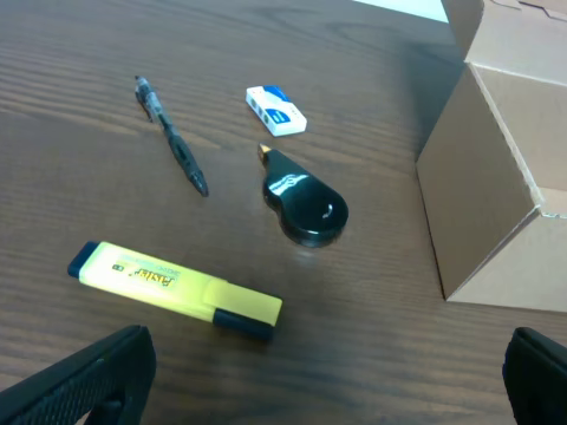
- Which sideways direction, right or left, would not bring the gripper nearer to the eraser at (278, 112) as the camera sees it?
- Right
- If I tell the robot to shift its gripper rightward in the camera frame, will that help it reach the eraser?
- No
